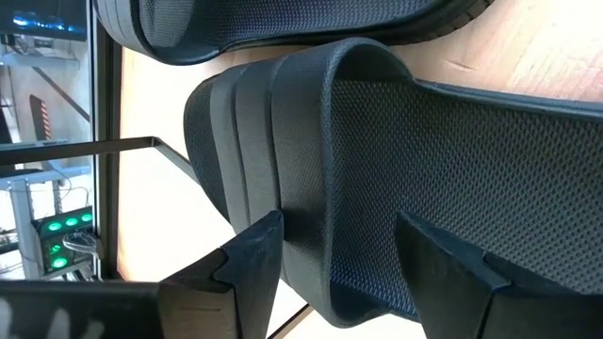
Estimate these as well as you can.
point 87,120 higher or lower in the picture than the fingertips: higher
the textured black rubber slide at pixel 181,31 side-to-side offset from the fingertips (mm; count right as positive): -78
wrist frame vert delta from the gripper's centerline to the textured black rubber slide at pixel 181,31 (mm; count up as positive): +71
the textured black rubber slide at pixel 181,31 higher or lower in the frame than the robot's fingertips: higher
